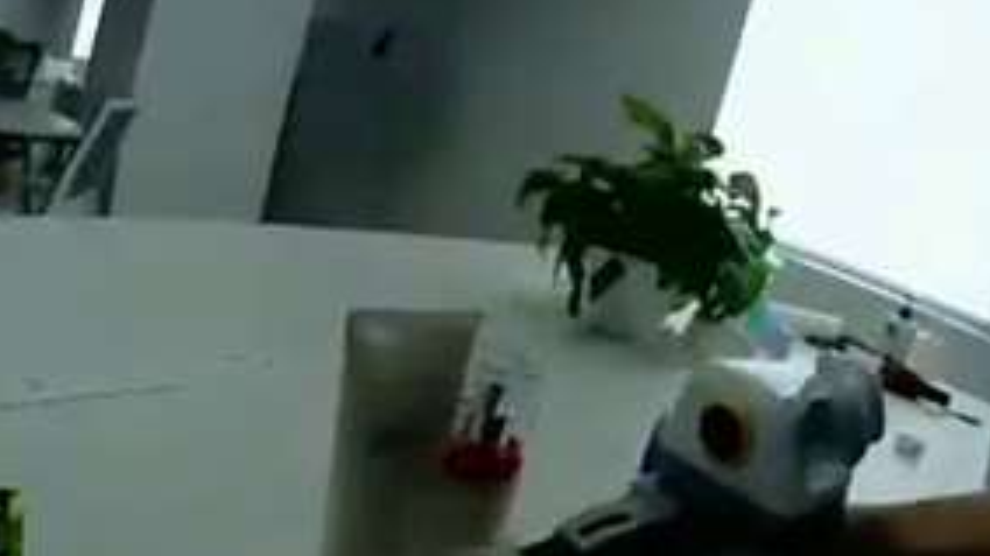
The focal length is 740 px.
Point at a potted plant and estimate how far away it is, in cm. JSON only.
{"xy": [652, 232], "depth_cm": 104.5}
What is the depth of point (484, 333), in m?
0.949
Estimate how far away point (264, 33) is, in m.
2.679
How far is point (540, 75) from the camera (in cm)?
294.2
